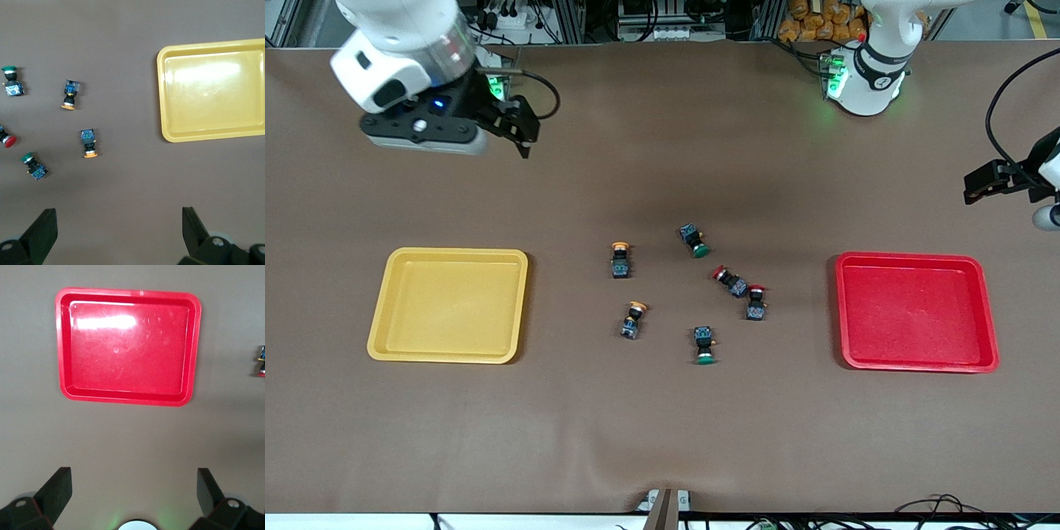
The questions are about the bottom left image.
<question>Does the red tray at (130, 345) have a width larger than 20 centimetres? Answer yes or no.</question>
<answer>yes</answer>
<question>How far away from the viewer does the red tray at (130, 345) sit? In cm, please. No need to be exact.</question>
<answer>Its depth is about 53 centimetres.</answer>
